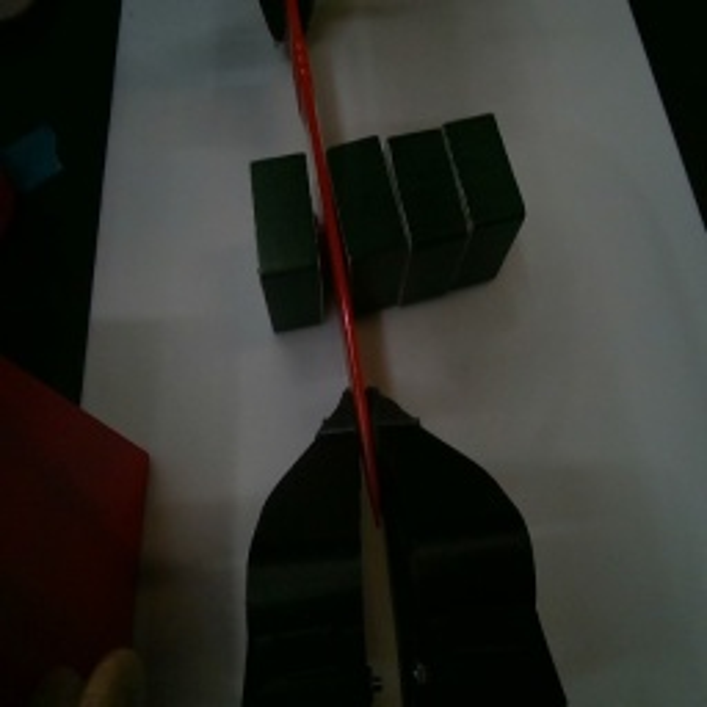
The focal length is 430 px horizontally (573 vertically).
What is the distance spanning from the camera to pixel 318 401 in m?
0.15

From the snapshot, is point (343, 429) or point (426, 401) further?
point (426, 401)

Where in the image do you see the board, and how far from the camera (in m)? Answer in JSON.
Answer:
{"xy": [567, 415], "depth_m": 0.152}

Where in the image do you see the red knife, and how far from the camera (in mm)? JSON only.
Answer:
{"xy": [330, 249], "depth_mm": 140}

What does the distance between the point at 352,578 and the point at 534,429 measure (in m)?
0.10

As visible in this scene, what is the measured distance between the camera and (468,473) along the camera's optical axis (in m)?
0.09

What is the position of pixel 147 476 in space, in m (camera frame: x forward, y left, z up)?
(0.144, 0.071, -0.031)

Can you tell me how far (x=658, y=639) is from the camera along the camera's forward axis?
0.434 feet

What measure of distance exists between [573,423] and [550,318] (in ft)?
0.10

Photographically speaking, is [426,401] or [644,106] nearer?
[426,401]

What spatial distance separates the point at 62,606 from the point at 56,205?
5.17 inches

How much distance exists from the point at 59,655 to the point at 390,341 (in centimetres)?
11.6

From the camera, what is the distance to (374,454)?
115 mm

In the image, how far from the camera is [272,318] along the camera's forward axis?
0.15m

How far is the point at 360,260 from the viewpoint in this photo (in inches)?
5.24

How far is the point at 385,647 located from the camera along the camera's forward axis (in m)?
0.13

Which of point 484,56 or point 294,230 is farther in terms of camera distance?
point 484,56

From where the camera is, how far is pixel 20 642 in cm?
8.4

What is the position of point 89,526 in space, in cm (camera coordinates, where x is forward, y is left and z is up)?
(10.9, 6.8, -3.3)
